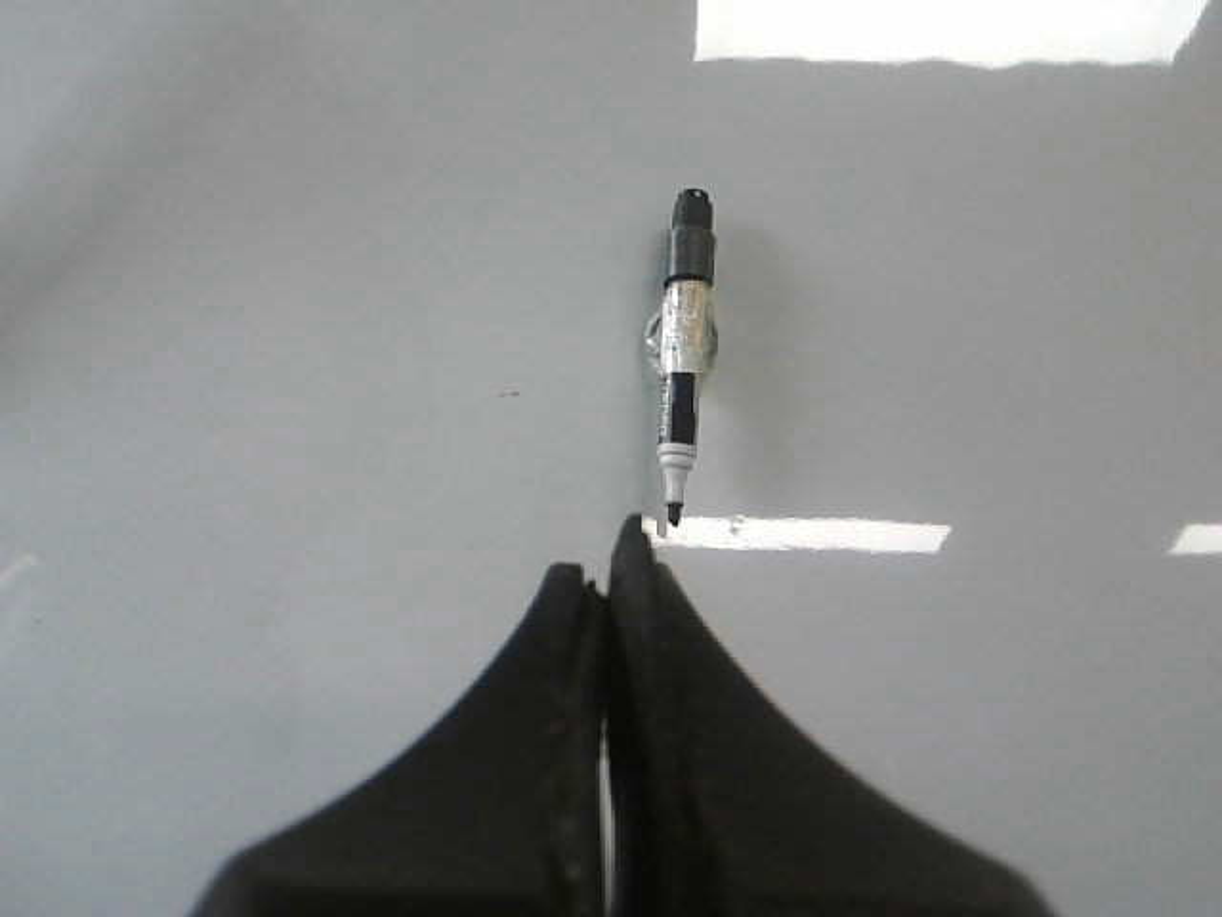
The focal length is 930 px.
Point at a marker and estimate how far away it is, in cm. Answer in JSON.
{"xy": [684, 329], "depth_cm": 36.4}
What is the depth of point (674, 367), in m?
0.36
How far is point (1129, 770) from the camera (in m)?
0.36
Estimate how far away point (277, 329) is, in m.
0.38
